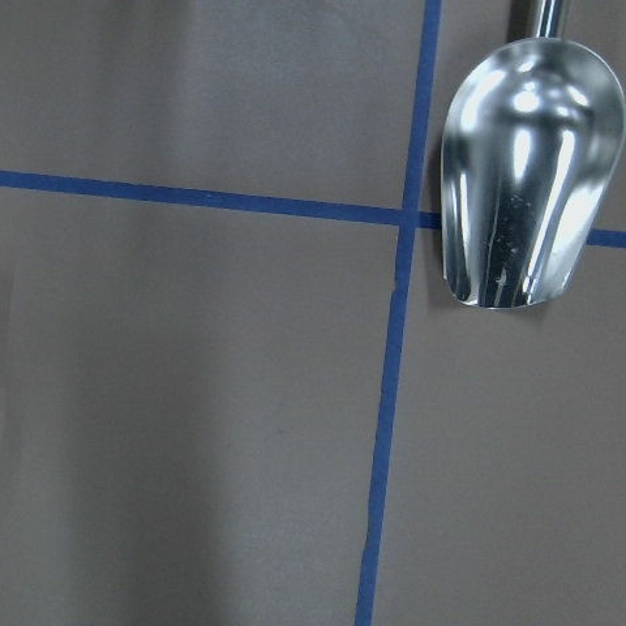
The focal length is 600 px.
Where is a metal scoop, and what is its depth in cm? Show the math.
Location: (534, 137)
Edges: (467, 302), (570, 42)
Apparent size = sqrt((570 - 467)^2 + (302 - 42)^2) = 280 px
Physical size ≈ 14.9 cm
Depth = focal length * physical size / apparent size = 600 * 14.9 / 280 = 31.9 cm
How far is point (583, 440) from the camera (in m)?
0.36
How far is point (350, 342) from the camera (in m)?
0.37
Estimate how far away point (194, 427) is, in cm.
37.4
